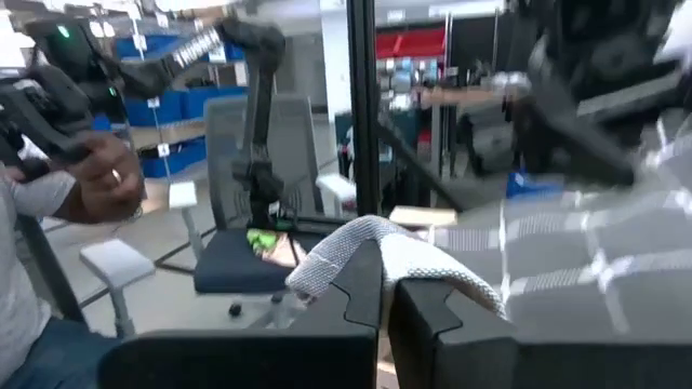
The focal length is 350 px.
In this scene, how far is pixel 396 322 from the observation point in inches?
3.26

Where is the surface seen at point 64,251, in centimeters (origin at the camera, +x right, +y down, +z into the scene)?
(-215.3, 41.9, 262.7)

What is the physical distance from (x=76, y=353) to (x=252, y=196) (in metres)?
0.441

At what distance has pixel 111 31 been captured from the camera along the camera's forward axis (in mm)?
3003

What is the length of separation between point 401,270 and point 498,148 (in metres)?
0.184

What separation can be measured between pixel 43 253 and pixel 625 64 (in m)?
1.151

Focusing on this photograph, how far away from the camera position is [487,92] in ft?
6.895

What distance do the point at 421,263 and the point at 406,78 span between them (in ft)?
7.898

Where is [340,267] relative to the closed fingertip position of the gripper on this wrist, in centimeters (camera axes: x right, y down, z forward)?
(-1.3, 0.3, -0.6)

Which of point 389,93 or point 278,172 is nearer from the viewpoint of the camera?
point 278,172

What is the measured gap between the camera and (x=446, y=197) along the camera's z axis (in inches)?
23.30

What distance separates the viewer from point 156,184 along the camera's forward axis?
11.262 feet

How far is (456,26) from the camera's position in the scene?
12.036 ft

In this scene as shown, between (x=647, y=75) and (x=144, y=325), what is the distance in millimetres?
2084

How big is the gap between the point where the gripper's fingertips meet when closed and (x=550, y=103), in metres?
0.156

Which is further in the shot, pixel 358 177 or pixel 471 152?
pixel 358 177

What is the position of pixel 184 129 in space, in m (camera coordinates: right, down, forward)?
(-1.692, -0.696, 3.604)

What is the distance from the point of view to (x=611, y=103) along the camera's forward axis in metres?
0.209

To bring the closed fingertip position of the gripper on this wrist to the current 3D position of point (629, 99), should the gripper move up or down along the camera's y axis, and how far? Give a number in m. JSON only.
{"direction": "up", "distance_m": 0.076}

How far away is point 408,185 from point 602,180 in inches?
97.13

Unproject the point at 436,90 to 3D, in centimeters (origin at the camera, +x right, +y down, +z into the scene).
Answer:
(60.0, -71.5, 235.0)

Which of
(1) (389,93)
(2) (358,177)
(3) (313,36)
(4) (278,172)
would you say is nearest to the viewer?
(2) (358,177)

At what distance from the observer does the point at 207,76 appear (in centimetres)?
386.6

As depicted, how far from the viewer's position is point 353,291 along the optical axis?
72 mm

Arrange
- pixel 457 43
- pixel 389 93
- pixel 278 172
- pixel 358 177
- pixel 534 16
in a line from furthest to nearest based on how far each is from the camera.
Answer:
pixel 457 43 > pixel 389 93 > pixel 278 172 > pixel 358 177 > pixel 534 16

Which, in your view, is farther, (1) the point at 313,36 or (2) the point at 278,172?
(1) the point at 313,36

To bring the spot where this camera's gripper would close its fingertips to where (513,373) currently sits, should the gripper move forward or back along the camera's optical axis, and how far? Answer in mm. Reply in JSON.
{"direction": "back", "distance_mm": 72}
